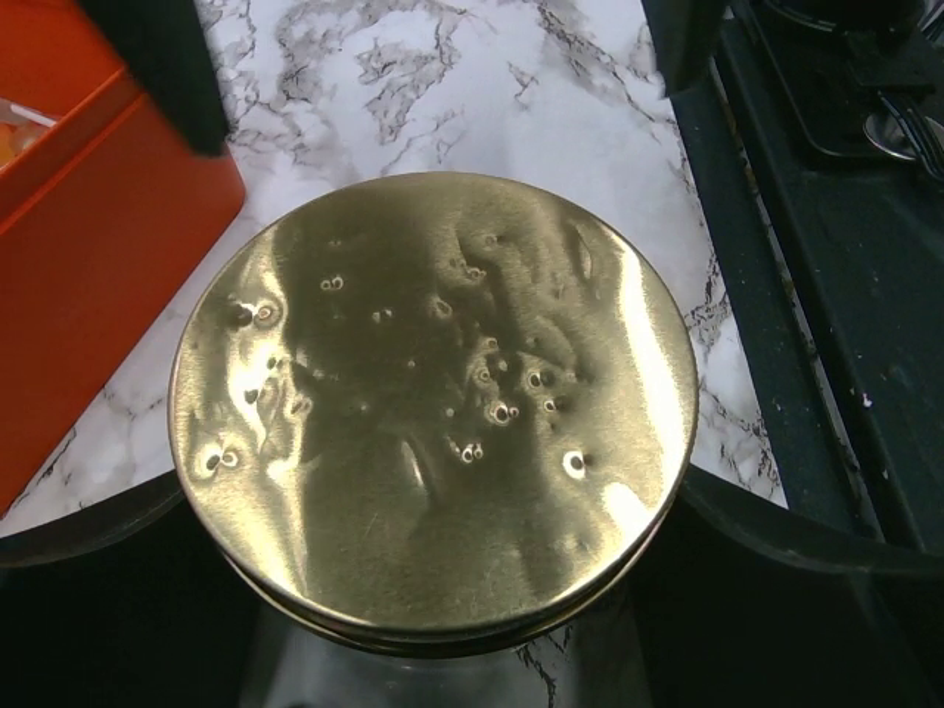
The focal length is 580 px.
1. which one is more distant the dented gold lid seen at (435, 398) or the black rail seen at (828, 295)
the black rail
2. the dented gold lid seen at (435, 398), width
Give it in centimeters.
7.8 cm
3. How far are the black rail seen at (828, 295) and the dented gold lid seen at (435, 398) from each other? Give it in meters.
0.157 m
